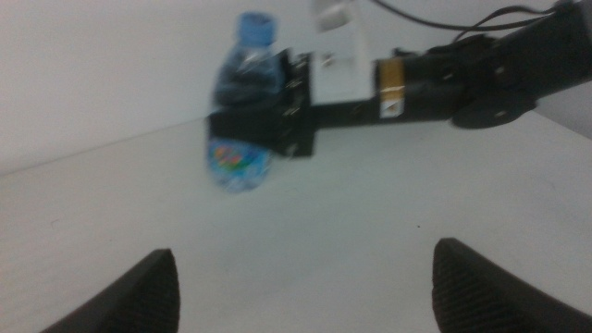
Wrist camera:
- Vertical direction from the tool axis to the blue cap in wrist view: Up
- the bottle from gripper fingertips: 24.3 centimeters
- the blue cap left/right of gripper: Left
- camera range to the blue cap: 33.0 centimeters
